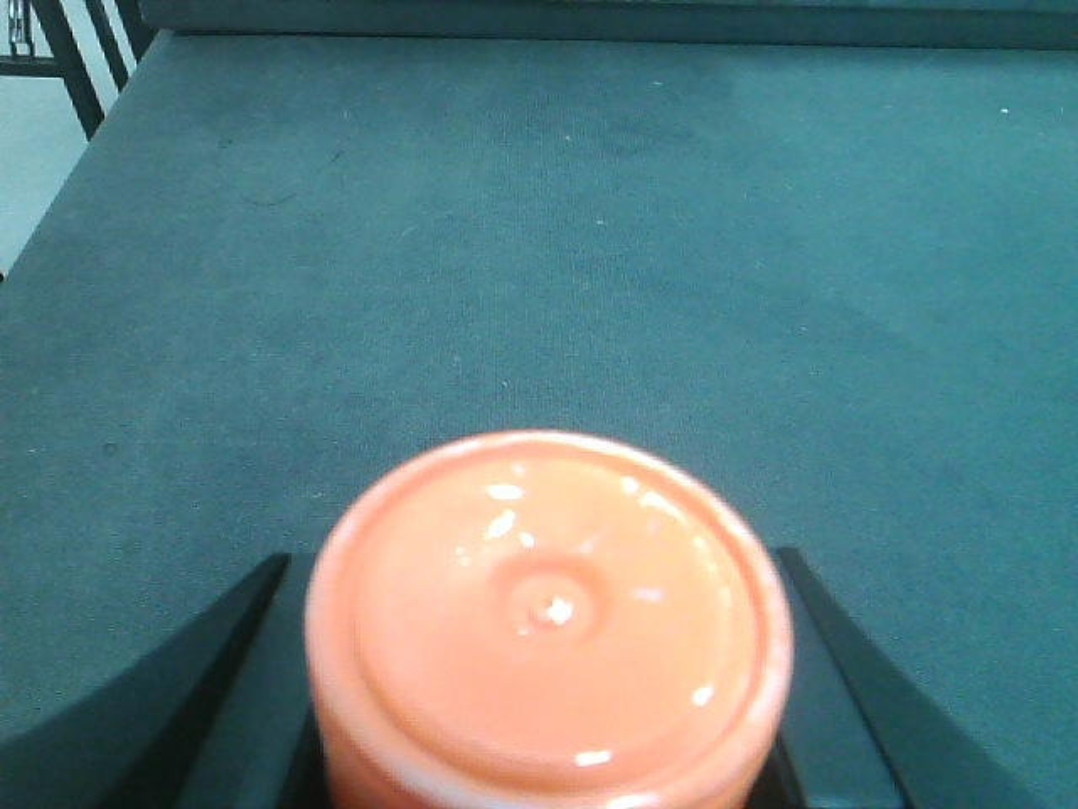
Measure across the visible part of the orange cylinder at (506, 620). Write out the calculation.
Real size ≈ 4.8 cm
Endpoints: (307, 620), (789, 620)
Size in the image = 789 - 307 = 482 px
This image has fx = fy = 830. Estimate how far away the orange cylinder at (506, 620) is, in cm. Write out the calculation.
Distance = focal length * real size / size in the image = 830 * 4.8 / 482 = 8.3 cm
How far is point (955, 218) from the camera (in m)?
0.641
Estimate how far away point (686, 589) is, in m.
0.087
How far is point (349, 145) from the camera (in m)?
0.695
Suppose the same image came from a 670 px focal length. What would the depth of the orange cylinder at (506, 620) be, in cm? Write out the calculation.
Distance = focal length * real size / size in the image = 670 * 4.8 / 482 = 6.7 cm
